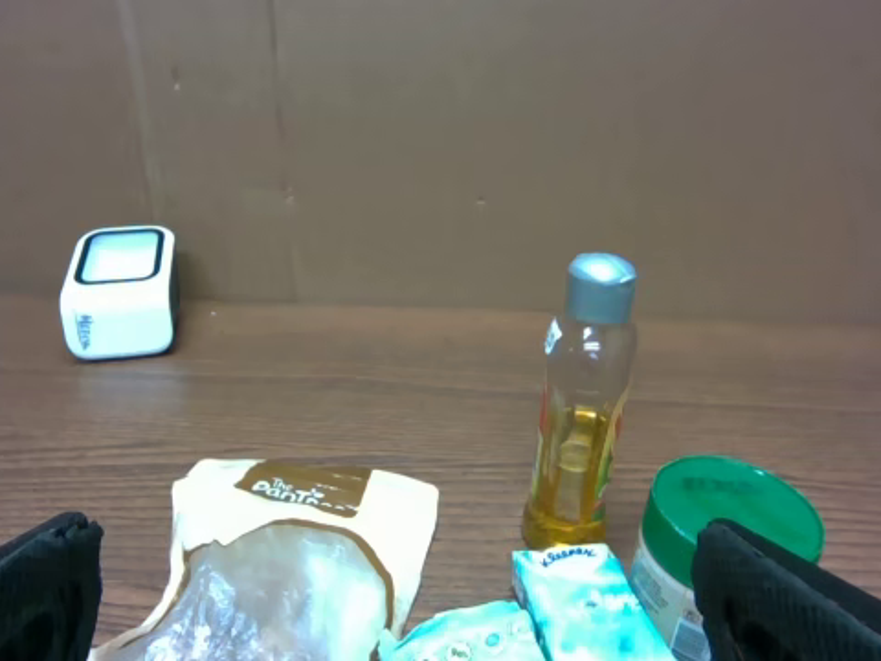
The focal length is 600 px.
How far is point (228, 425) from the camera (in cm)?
44.1
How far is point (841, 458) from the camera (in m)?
0.406
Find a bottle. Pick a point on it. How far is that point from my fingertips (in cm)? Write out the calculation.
Where the fingertips would meet: at (408, 547), depth ≈ 9.5 cm
Bottle: at (591, 331), depth ≈ 27.6 cm
Ahead = object depth - fingertip depth = 27.6 - 9.5 = 18.1 cm
Right of the fingertips ≈ 8.5 cm
Down from the fingertips ≈ -3.3 cm
Straight-line distance = √(ahead² + right² + down²) = √(18.1² + 8.5² + (-3.3)²) = 20.3 cm
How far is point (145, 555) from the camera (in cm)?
32.7
